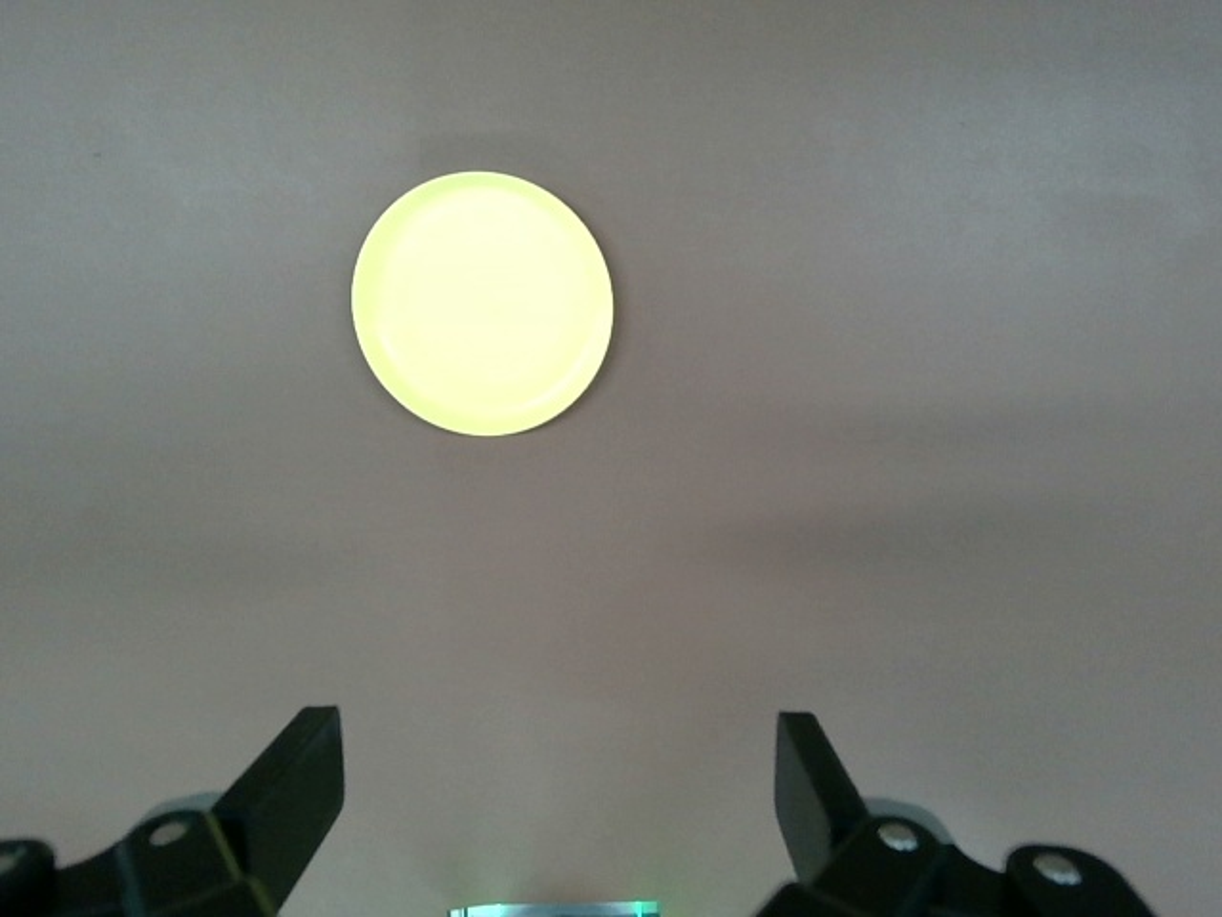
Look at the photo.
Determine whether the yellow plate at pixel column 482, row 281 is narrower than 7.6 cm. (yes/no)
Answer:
No
